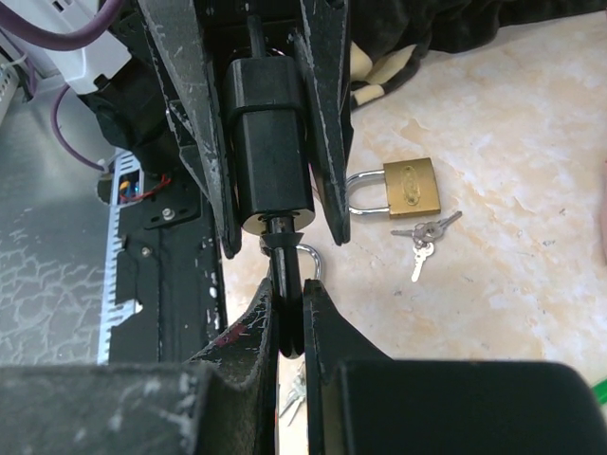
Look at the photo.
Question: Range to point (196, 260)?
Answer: 0.446 m.

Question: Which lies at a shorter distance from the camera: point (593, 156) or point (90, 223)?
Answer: Point (593, 156).

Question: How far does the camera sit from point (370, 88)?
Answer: 0.506 m.

